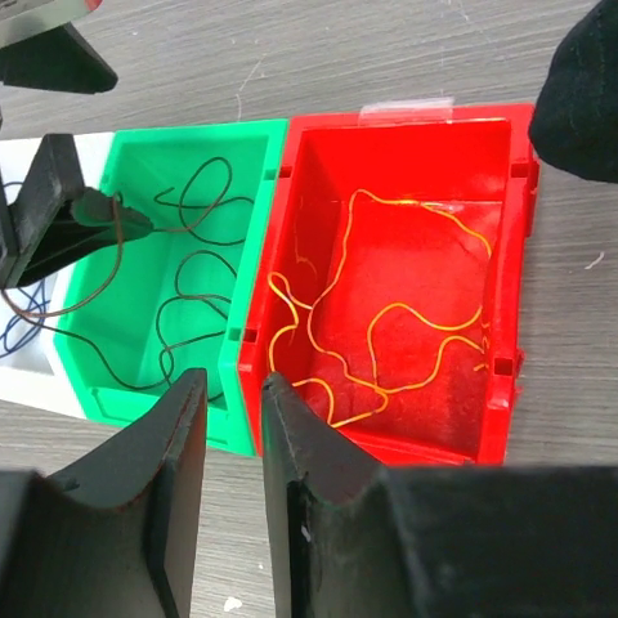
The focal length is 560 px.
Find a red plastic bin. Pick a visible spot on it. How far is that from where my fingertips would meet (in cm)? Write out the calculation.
Where the fingertips would meet: at (230, 383), depth: about 14.9 cm
Red plastic bin: at (428, 174), depth: about 30.7 cm
Forward = object depth - fingertip depth = 30.7 - 14.9 = 15.8 cm
Right of the fingertips: about 10.6 cm
Down from the fingertips: about -9.6 cm
Distance = sqrt(forward^2 + right^2 + down^2) = sqrt(15.8^2 + 10.6^2 + (-9.6)^2) = 21.3 cm
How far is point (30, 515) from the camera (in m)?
0.037
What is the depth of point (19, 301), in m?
0.439
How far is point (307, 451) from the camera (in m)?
0.090
